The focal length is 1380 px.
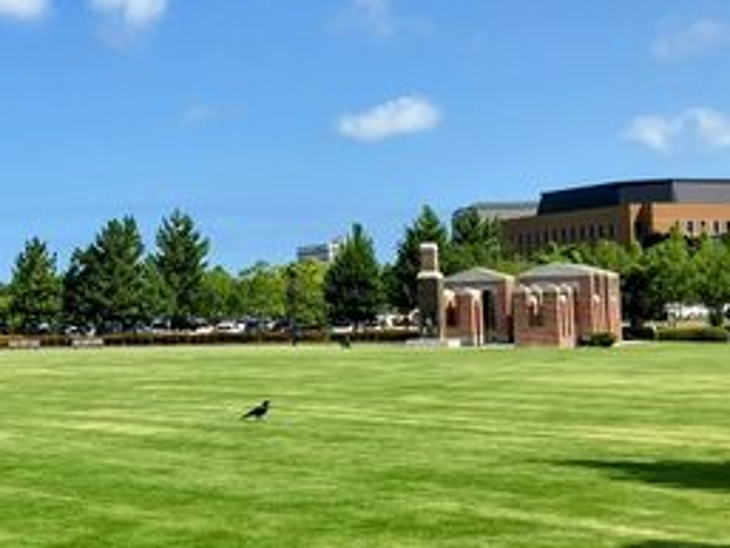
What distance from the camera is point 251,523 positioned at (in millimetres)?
15411

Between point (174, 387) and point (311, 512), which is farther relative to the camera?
point (174, 387)

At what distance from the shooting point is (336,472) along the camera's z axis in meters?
20.1

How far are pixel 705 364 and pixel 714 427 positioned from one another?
28983 mm

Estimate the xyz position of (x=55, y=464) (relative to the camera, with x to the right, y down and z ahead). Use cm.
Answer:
(-479, 297, 2103)

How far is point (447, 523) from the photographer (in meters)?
15.3

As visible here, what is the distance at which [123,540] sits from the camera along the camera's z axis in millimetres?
14226

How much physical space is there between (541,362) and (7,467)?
138 feet

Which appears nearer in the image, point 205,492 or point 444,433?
point 205,492

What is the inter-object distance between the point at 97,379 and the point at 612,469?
30.8 metres

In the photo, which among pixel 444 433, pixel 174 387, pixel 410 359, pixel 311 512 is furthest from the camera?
pixel 410 359

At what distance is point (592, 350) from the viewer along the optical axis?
77502mm

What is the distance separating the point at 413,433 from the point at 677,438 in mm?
4699

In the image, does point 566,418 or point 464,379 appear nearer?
point 566,418

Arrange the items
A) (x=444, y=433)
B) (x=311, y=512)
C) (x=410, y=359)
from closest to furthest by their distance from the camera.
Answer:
(x=311, y=512) → (x=444, y=433) → (x=410, y=359)

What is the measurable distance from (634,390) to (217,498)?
2279cm

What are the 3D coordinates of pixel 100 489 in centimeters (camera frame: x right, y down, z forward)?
(-350, 288, 1807)

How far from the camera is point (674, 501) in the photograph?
16943 mm

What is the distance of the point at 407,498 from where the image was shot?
56.8 ft

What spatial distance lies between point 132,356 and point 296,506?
59329 mm

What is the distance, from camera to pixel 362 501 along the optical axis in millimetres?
17123

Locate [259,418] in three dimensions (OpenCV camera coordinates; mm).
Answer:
(-2264, 3099, 29486)

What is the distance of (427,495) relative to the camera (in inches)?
691
